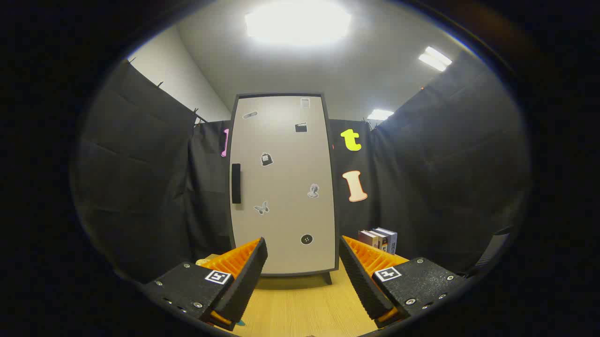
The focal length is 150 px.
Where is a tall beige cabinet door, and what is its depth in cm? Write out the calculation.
Location: (283, 182)
Edge pixels: (230, 187), (333, 181)
Size in pixels = √((333 - 230)² + (187 - 181)²) = 103 px
Physical size ≈ 34.4 cm
Depth = focal length × physical size / size in pixels = 150 × 34.4 / 103 = 50.1 cm
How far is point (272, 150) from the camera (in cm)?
51.0
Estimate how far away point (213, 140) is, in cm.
130.5
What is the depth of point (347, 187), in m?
1.497
